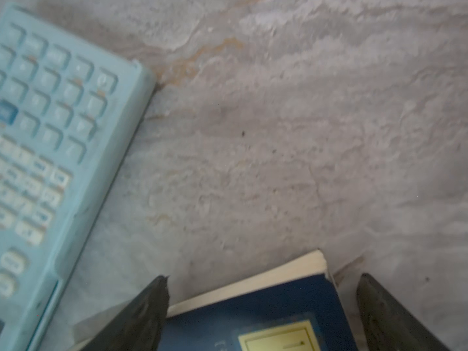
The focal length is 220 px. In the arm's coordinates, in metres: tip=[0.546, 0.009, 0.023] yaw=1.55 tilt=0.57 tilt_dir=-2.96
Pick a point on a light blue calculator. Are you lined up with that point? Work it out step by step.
Light blue calculator: pixel (25, 157)
Going straight down, the gripper lands at: (259, 286)
Gap right in the image ≈ -0.103 m
Gap up in the image ≈ 0.054 m
Image right, in the arm's axes = (cos(yaw), sin(yaw)) = (cos(1.55), sin(1.55)) = (0.021, 1.000)
Image up, in the arm's axes = (-sin(yaw), cos(yaw)) = (-1.000, 0.021)
Move = gap right × image right + gap up × image up = -0.103 × (0.021, 1.000) + 0.054 × (-1.000, 0.021) = (-0.056, -0.102) m
Goal = tip + move = (0.546, 0.009) + (-0.056, -0.102) = (0.490, -0.093) m
Distance to move = √((-0.056)² + (-0.102)²) = 0.116 m
Lined up (within 0.02 m)? 0.116 ≥ 0.02, so no
